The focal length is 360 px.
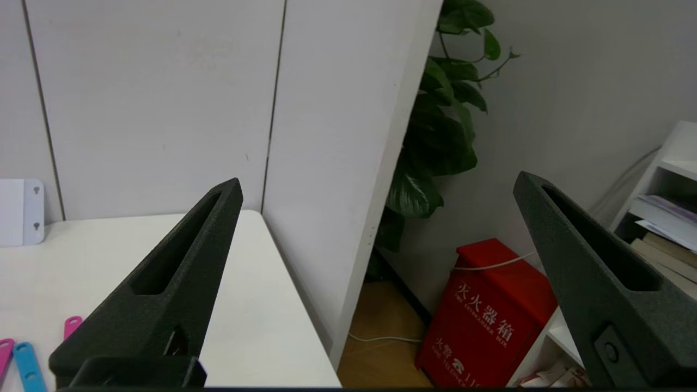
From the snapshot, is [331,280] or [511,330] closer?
[331,280]

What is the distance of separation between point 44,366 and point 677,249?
1.01 m

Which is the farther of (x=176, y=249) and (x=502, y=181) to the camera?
(x=502, y=181)

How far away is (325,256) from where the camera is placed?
641 millimetres

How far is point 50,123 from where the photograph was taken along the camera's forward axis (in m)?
0.62

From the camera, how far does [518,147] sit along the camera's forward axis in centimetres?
118.6

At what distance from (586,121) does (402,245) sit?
38.64 inches

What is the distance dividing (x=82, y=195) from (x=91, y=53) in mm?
277

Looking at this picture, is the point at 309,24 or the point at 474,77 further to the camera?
the point at 474,77

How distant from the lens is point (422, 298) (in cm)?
167.9

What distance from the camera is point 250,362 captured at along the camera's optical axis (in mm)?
522

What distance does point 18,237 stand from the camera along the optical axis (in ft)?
2.04

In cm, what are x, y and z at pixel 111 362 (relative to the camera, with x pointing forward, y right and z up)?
(6.3, -4.3, -2.9)

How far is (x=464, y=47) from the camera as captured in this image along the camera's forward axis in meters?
1.24

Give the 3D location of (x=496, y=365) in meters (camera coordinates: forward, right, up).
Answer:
(1.086, 0.449, -0.506)

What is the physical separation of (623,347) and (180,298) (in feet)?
0.32

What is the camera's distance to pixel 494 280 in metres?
1.08
